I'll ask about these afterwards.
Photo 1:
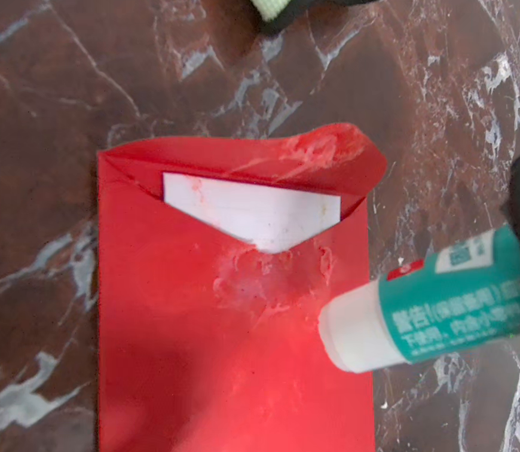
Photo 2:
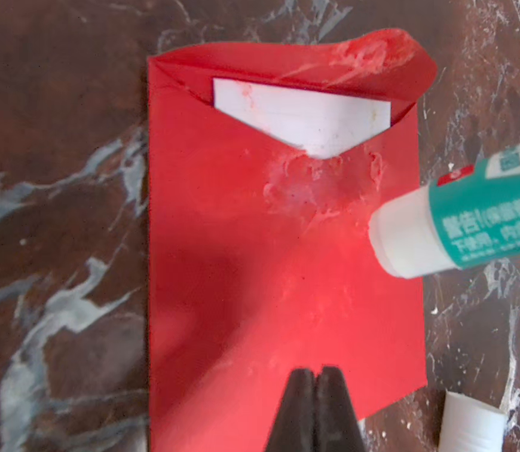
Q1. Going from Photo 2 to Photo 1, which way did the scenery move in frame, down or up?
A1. Down

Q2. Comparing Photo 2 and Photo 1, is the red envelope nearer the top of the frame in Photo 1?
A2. No

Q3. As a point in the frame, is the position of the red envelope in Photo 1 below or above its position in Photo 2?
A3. Below

